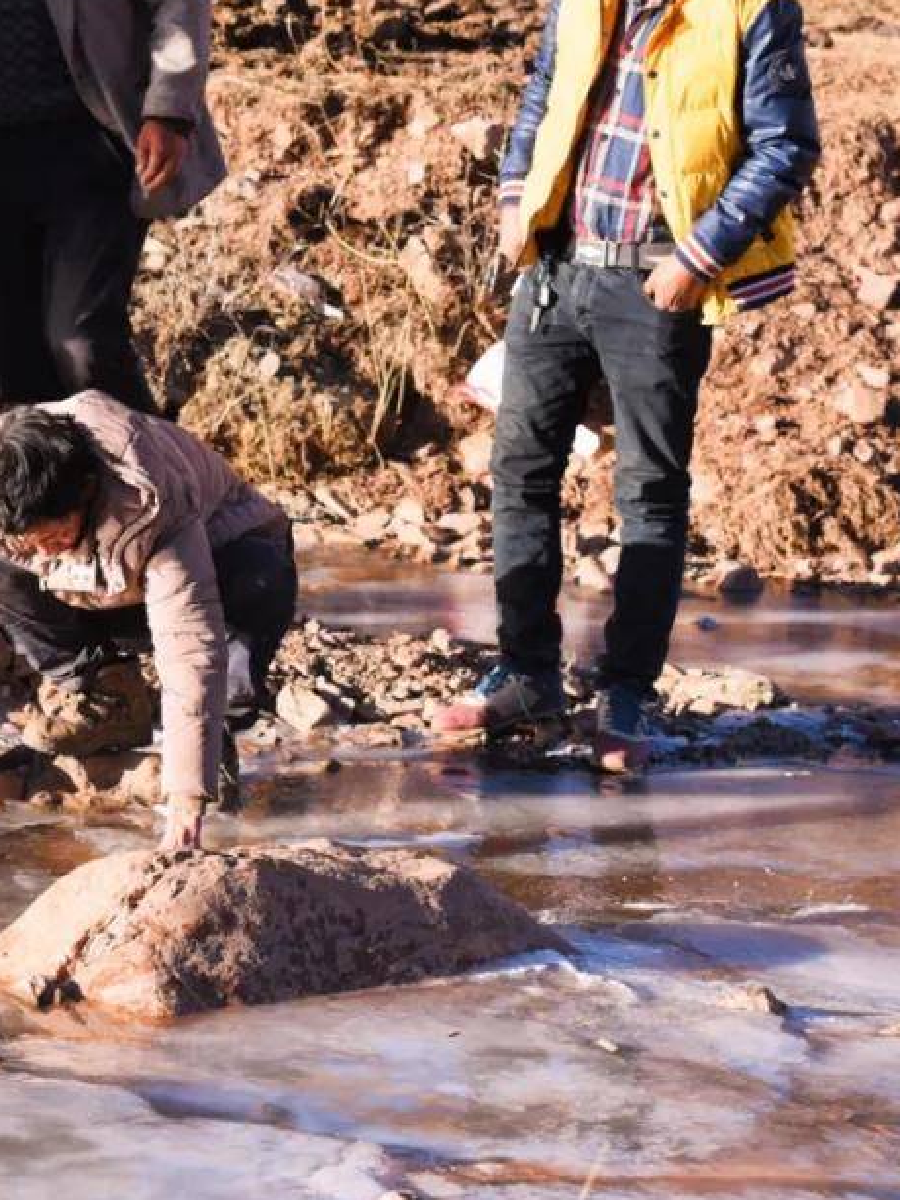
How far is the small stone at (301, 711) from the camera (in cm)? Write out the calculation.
Opposite edges: (274, 709), (335, 709)
True size ≈ 13.1 cm
Apparent size = 335 − 274 = 61 px
Focal length ≈ 2900 px
Depth = focal length × true size / apparent size = 2900 × 13.1 / 61 = 622.8 cm
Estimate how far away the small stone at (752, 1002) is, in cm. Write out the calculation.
Opposite edges: (717, 993), (789, 1006)
True size ≈ 11.6 cm
Apparent size = √((789 − 717)² + (1006 − 993)²) = 73 px
Depth = focal length × true size / apparent size = 2900 × 11.6 / 73 = 460.8 cm
